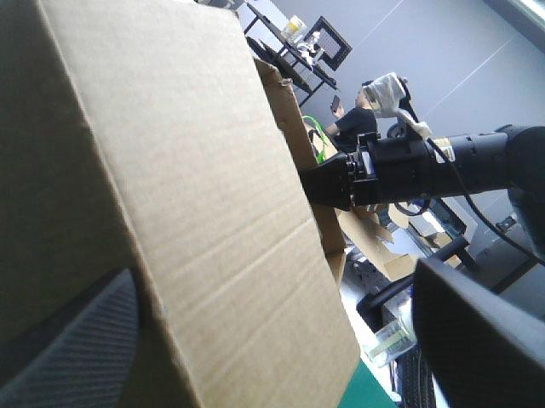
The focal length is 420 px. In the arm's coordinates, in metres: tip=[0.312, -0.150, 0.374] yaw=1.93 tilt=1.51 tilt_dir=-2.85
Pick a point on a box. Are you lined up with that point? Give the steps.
Box: pixel (146, 161)
Going straight down, the gripper lands at: (211, 346)
Offset right in the image: about -0.048 m
Offset up in the image: about 0.026 m
Image right, in the arm's axes = (cos(yaw), sin(yaw)) = (cos(1.93), sin(1.93)) = (-0.352, 0.936)
Image up, in the arm's axes = (-sin(yaw), cos(yaw)) = (-0.936, -0.352)
Move = offset right * image right + offset up * image up = -0.048 * (-0.352, 0.936) + 0.026 * (-0.936, -0.352) = (-0.007, -0.054) m
Goal = tip + move = (0.312, -0.150) + (-0.007, -0.054) = (0.305, -0.204) m
Length of the move = sqrt((-0.007)^2 + (-0.054)^2) = 0.054 m
Lined up (within 0.02 m)? 0.054 >= 0.02, so no
